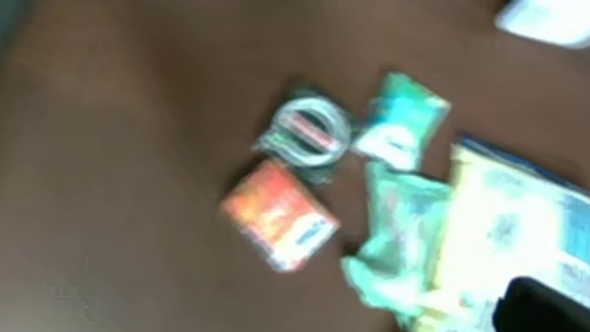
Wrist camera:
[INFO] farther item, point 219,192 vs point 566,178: point 566,178
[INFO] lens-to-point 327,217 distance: 460 millimetres
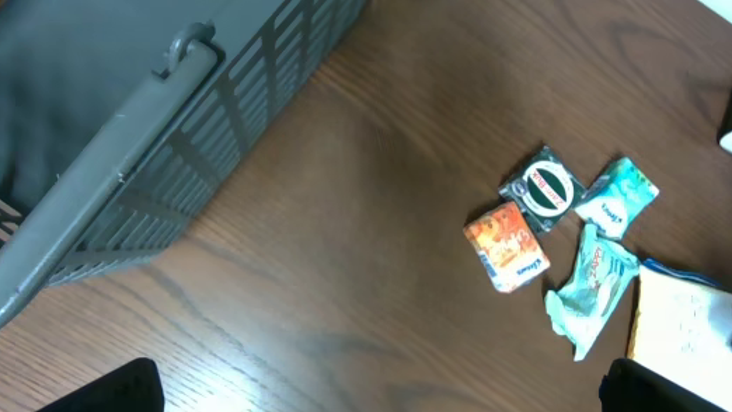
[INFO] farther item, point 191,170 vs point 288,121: point 288,121
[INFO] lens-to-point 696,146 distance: 504 millimetres
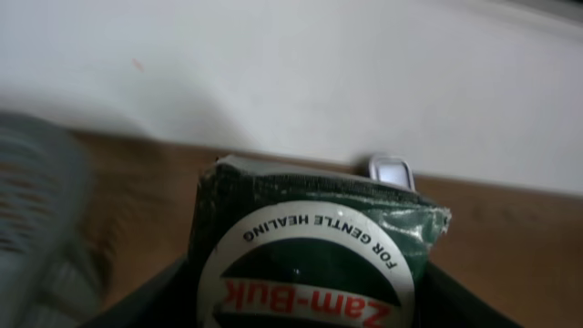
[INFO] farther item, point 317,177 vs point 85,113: point 85,113
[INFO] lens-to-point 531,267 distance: 615 millimetres
